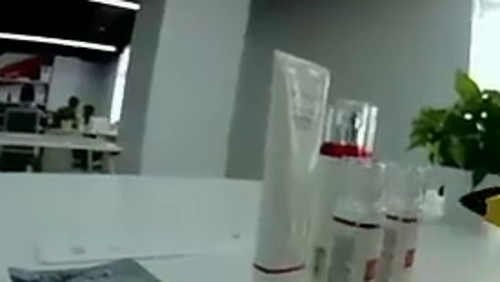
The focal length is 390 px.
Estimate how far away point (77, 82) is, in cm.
432.4
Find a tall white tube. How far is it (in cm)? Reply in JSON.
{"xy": [299, 88], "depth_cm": 26.3}
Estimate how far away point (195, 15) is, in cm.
242.9
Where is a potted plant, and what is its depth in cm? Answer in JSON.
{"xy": [480, 139], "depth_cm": 80.7}
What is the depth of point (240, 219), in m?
0.593
